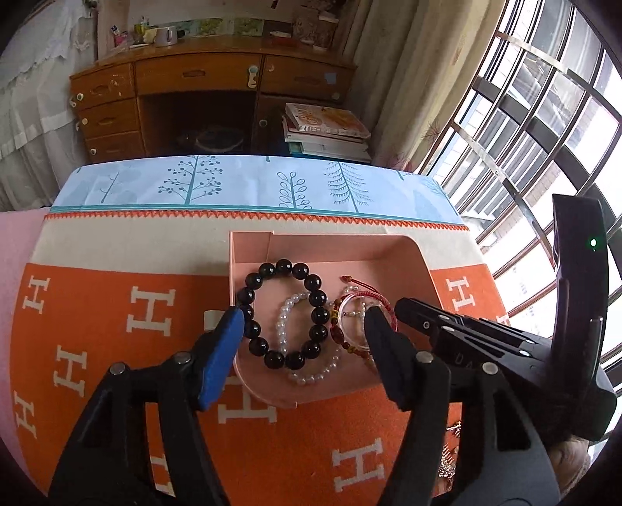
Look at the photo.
Say how far the surface at (376, 339) is from the surface at (167, 332). Give it in centimetres.
16.5 cm
How far does the camera sit from the surface at (467, 196)? Give it in centimetres.
59.6 cm
What's the range from the camera to the surface at (167, 332)? Give it in centimetres.
16.6 cm
In terms of distance from the camera, does the surface at (240, 362) exceed the surface at (214, 71)?
No
